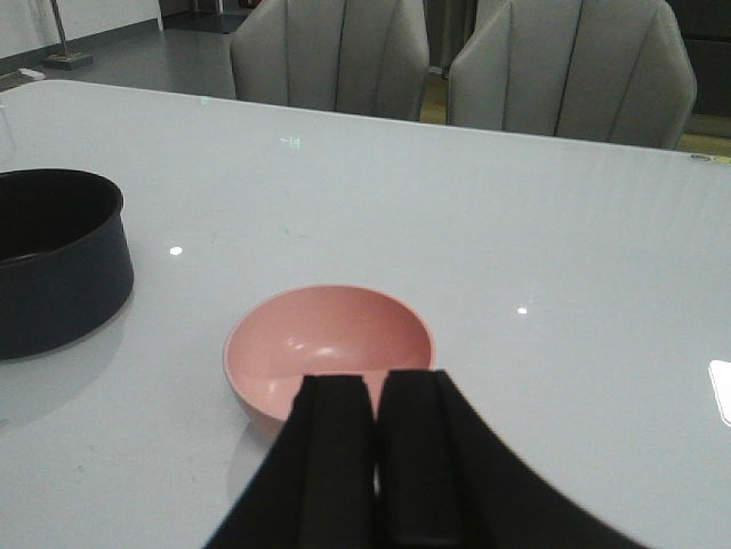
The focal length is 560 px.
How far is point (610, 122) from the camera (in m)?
1.162
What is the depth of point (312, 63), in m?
1.362
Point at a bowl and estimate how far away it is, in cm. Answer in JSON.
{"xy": [328, 328], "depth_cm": 41.1}
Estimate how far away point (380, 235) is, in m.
0.590
